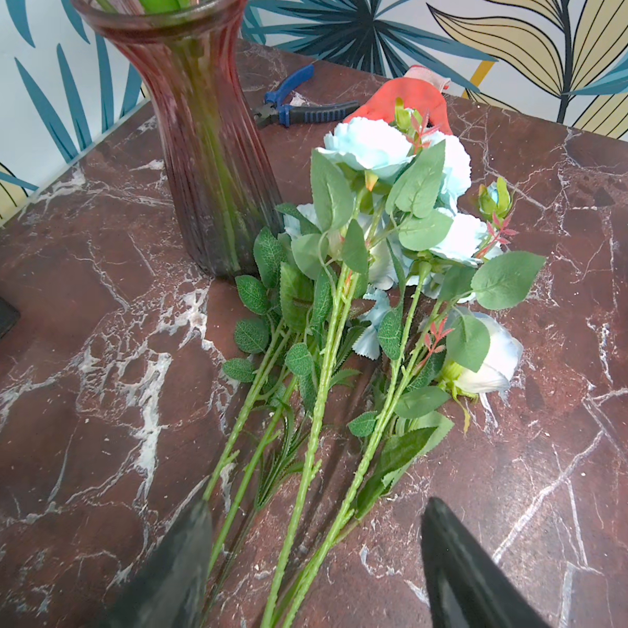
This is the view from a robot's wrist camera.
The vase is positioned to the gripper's left.
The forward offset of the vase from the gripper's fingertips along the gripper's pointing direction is 16.4cm.
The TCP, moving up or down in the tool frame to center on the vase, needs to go 12.2cm up.
